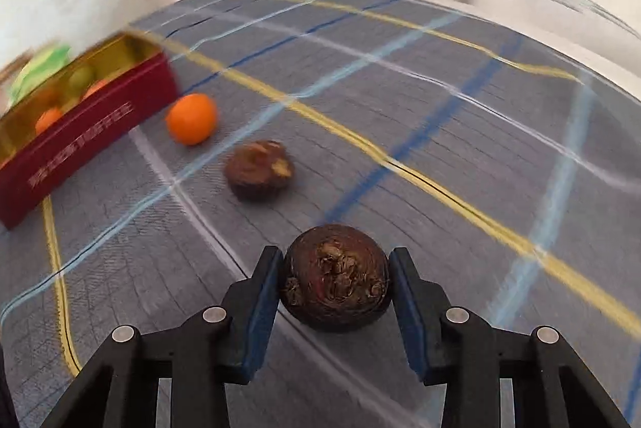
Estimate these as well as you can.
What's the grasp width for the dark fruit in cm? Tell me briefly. My estimate is 3.8 cm.
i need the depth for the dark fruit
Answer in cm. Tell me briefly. Close to 10.2 cm.
